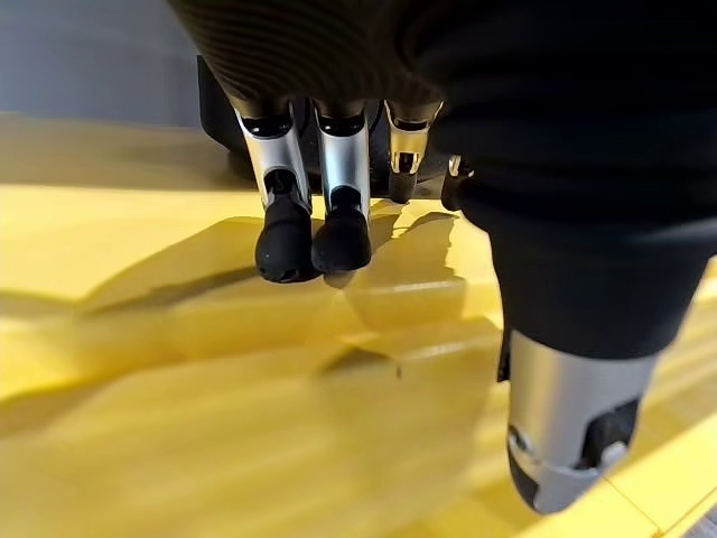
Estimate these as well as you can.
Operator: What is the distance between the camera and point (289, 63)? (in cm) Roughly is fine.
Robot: 7 cm.
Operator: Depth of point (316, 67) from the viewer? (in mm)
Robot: 74 mm.
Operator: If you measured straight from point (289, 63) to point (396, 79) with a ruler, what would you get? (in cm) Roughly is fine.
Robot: 2 cm.
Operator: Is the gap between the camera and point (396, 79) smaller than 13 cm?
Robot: Yep.
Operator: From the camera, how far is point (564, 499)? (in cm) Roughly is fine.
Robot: 7 cm.
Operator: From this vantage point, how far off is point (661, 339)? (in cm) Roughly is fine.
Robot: 6 cm.
